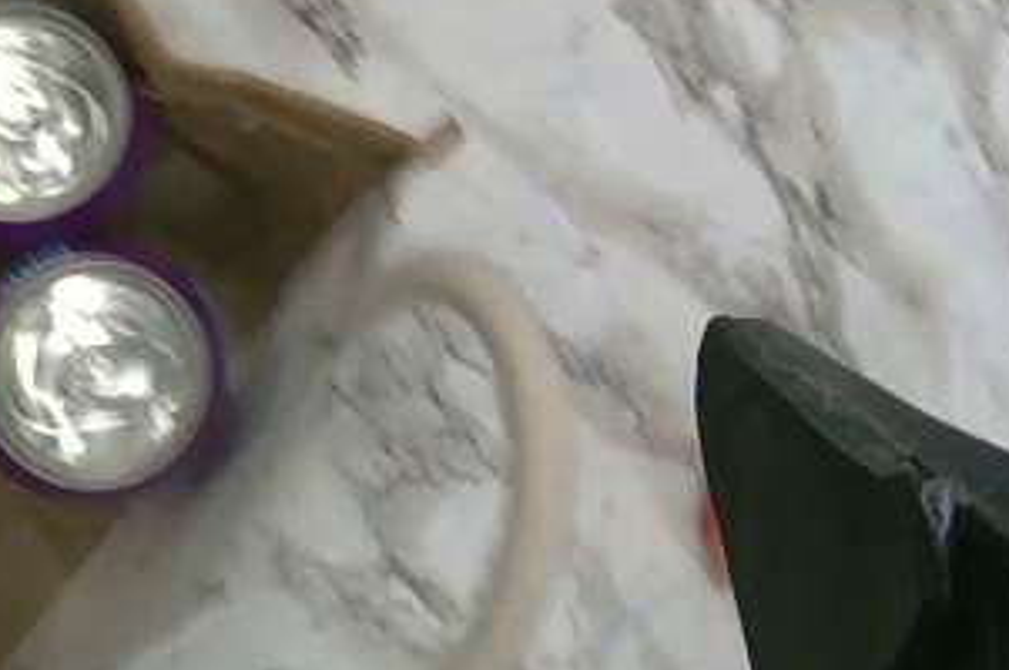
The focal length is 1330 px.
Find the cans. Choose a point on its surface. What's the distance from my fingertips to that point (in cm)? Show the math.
Where the fingertips would meet: at (331, 339), depth ≈ 14.9 cm
Cans: at (92, 366), depth ≈ 31.3 cm
Ahead = object depth - fingertip depth = 31.3 - 14.9 = 16.4 cm
Right of the fingertips ≈ -6.4 cm
Down from the fingertips ≈ 2.7 cm
Distance = sqrt(ahead^2 + right^2 + down^2) = sqrt(16.4^2 + (-6.4)^2 + 2.7^2) = 17.8 cm
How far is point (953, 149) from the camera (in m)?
0.495
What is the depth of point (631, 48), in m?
0.475
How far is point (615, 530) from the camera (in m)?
0.449
